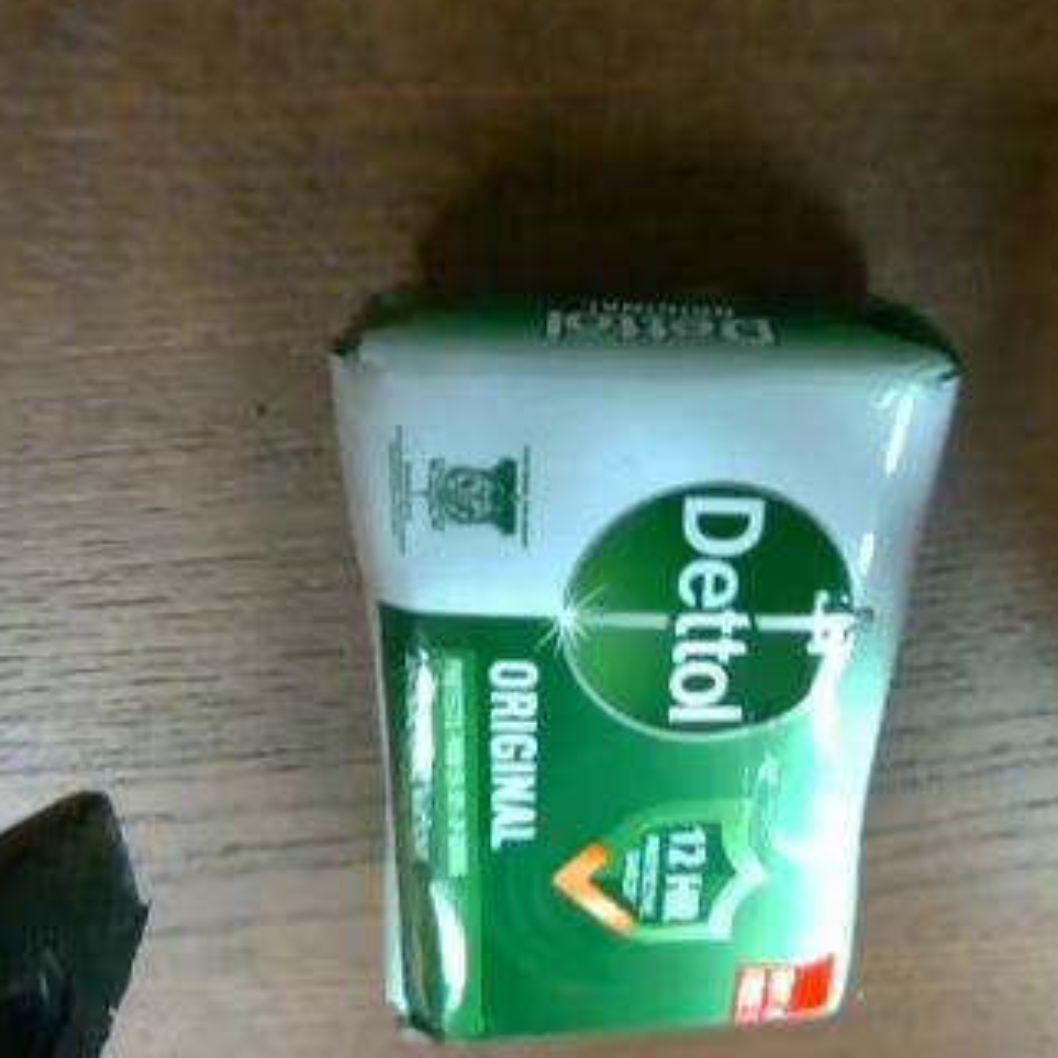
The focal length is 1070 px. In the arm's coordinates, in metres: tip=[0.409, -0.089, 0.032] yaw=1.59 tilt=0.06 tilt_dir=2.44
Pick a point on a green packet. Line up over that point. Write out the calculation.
Green packet: at (637, 469)
Spot straight below the gripper: (644, 749)
Error right in the image: about 0.000 m
Error up in the image: about 0.030 m
Image right, in the arm's axes = (cos(yaw), sin(yaw)) = (cos(1.59), sin(1.59)) = (-0.019, 1.000)
Image up, in the arm's axes = (-sin(yaw), cos(yaw)) = (-1.000, -0.019)
Move = error right * image right + error up * image up = 0.000 * (-0.019, 1.000) + 0.030 * (-1.000, -0.019) = (-0.030, -0.001) m
Goal = tip + move = (0.409, -0.089) + (-0.030, -0.001) = (0.379, -0.090) m
Length of the move = sqrt((-0.030)^2 + (-0.001)^2) = 0.030 m
Lined up to begin with (within 0.02 m)? 0.030 >= 0.02, so no
